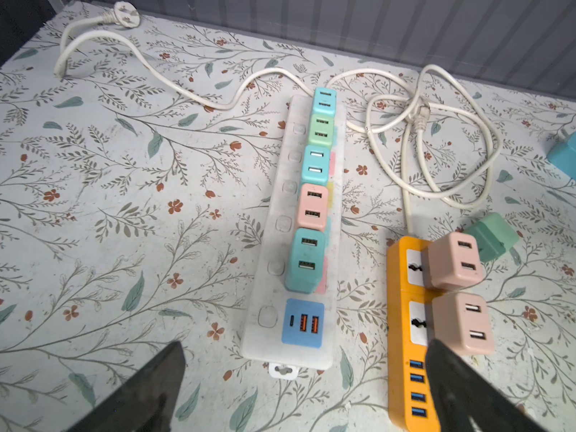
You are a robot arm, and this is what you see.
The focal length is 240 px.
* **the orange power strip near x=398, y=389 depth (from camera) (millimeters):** 205
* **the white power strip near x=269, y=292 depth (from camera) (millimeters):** 216
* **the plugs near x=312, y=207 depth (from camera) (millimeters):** 208
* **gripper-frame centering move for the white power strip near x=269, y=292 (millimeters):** 31 left and 67 down
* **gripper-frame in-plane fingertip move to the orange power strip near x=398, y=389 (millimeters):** 81 right and 128 down
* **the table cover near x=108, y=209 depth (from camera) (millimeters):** 262
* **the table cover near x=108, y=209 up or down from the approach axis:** down
